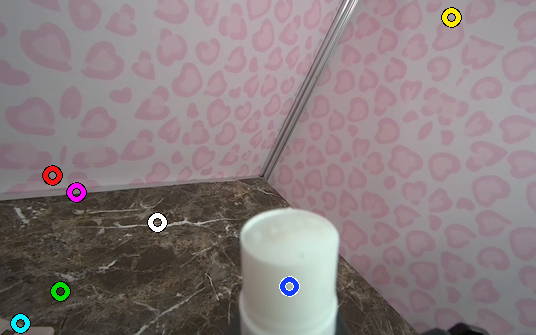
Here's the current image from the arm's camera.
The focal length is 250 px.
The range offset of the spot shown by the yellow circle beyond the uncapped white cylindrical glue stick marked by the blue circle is 0.558 meters.
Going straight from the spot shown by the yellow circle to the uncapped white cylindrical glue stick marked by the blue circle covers 0.821 meters.
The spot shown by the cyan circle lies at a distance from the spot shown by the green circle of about 0.048 meters.
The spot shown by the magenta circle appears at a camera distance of 0.508 meters.
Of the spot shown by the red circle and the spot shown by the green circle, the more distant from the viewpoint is the spot shown by the red circle.
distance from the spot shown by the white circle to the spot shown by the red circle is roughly 0.200 meters
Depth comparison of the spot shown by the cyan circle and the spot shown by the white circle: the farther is the spot shown by the white circle.
